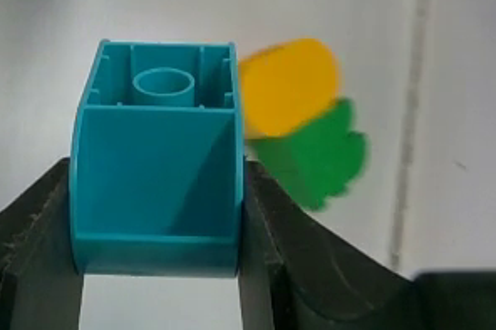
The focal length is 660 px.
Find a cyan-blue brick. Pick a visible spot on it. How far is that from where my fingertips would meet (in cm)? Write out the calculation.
Where the fingertips would meet: at (160, 174), depth ≈ 14.9 cm
Cyan-blue brick: at (158, 159), depth ≈ 12.4 cm
Ahead = object depth - fingertip depth = 12.4 - 14.9 = -2.5 cm
Right of the fingertips ≈ 0.1 cm
Down from the fingertips ≈ -0.6 cm
Distance = sqrt(ahead^2 + right^2 + down^2) = sqrt((-2.5)^2 + 0.1^2 + (-0.6)^2) = 2.6 cm
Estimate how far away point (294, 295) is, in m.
0.073
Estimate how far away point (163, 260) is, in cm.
12.3
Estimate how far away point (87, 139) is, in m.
0.125
